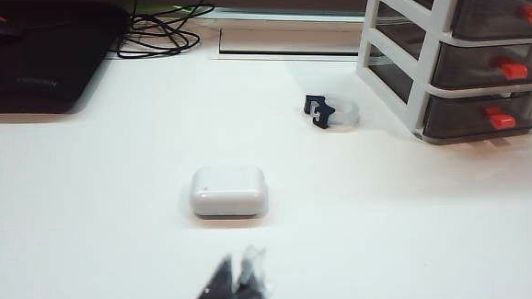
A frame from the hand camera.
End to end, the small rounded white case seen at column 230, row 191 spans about 0.056 m.
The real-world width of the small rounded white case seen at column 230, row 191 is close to 0.039 m.
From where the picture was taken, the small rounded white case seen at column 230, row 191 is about 0.303 m away.
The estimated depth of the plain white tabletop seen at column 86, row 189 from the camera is 0.325 m.
